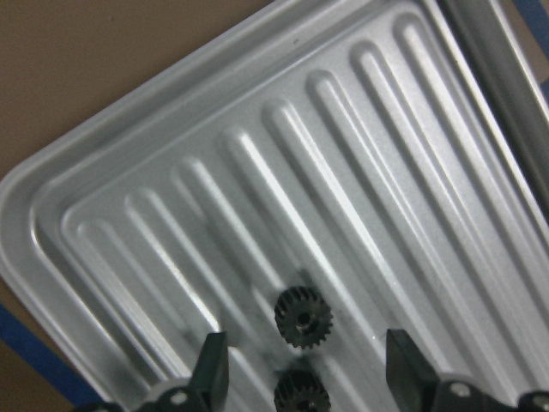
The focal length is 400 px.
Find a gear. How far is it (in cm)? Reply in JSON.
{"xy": [302, 312], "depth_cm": 15.2}
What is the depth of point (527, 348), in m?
0.178
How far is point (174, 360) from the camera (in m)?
0.156
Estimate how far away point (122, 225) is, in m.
0.147
